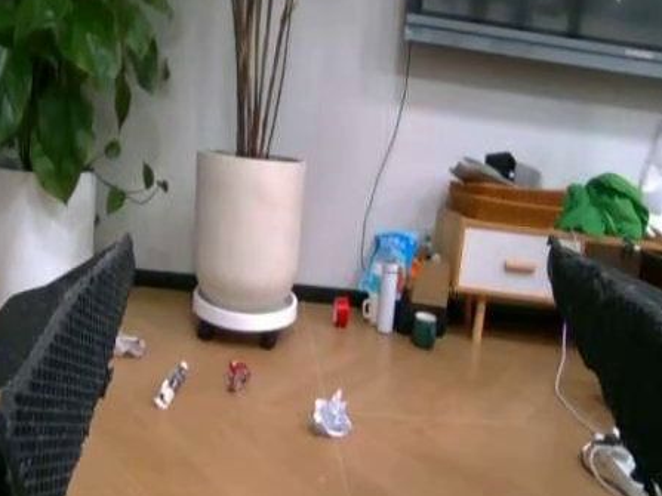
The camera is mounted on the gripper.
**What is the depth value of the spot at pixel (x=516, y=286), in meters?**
About 1.98 metres

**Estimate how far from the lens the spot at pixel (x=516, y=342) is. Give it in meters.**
About 2.09 metres

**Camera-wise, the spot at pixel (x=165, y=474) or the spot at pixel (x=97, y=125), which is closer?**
The spot at pixel (x=165, y=474)

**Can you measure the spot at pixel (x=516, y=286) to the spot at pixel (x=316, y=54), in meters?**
About 1.10 metres

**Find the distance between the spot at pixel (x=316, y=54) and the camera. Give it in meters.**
About 2.06 metres

